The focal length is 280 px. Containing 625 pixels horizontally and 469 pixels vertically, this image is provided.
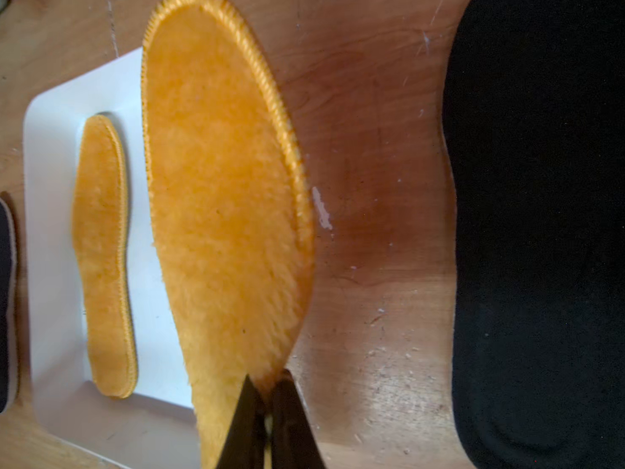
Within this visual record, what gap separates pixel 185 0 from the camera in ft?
0.296

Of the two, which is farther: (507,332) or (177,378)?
(177,378)

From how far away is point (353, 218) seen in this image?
7.07 inches

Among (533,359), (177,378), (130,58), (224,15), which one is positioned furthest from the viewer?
(177,378)

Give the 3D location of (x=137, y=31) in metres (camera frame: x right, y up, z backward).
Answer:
(-0.157, 0.169, -0.226)

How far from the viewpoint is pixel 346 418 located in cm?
18.4

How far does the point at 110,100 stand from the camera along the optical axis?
0.734 feet

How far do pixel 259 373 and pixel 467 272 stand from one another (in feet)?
0.389

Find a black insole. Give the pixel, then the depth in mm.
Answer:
(555, 222), 148 mm

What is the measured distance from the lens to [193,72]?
100mm

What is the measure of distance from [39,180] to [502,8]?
1.173 ft

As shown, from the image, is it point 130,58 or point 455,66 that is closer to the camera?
point 455,66

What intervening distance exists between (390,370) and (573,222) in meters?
0.110

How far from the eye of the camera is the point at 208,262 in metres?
0.115

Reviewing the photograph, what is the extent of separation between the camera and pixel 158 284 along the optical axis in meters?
0.224

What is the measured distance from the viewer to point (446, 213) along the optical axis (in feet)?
0.545

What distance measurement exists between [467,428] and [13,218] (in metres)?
0.472

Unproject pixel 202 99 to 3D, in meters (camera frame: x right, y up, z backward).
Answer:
(-0.043, 0.048, -0.101)
